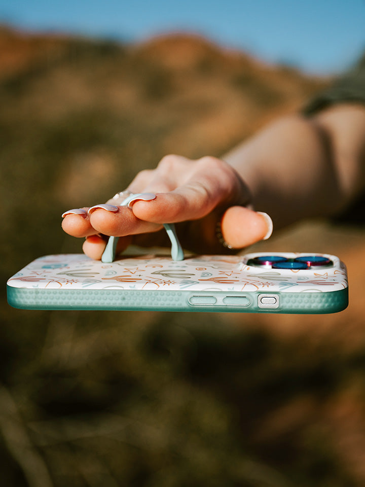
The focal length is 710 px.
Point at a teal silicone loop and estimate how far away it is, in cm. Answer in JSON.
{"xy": [167, 226], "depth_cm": 33.8}
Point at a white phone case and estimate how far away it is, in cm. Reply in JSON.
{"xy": [179, 285], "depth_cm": 30.5}
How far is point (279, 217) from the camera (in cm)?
41.2
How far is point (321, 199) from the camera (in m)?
0.444
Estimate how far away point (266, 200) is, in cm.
39.7
